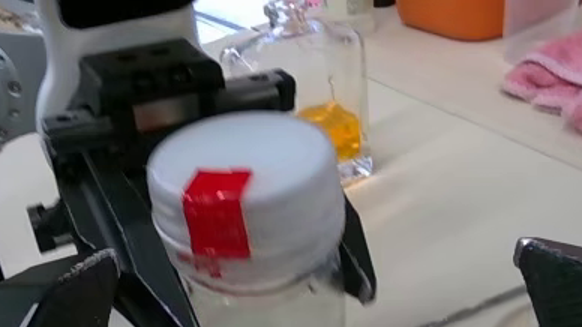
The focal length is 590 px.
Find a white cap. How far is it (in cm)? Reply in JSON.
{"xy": [264, 201], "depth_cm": 9.5}
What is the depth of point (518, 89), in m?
0.53
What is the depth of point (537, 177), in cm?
43.3
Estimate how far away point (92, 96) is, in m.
0.17
